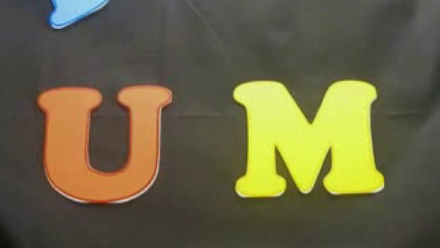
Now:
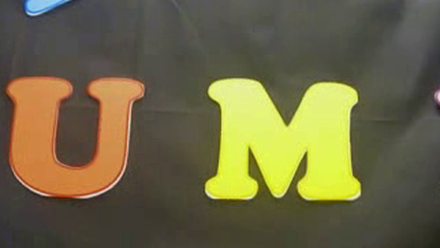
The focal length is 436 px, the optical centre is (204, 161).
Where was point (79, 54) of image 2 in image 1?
[106, 63]
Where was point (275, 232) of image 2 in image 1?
[304, 227]
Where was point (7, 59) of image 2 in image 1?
[36, 72]
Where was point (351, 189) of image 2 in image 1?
[375, 182]
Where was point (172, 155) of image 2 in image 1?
[202, 157]
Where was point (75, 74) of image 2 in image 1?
[104, 84]
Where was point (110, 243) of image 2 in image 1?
[145, 244]
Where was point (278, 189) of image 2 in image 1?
[305, 185]
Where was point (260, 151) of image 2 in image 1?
[286, 149]
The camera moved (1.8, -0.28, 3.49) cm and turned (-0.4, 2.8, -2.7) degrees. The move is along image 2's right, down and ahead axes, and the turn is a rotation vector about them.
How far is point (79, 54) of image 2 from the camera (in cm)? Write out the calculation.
Same point in image 1: (106, 63)
Lens distortion: too large to triangulate
Estimated depth ≈ 91.4 cm
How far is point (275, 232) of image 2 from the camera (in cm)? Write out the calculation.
Same point in image 1: (304, 227)
Lens distortion: too large to triangulate
Estimated depth ≈ 90.3 cm
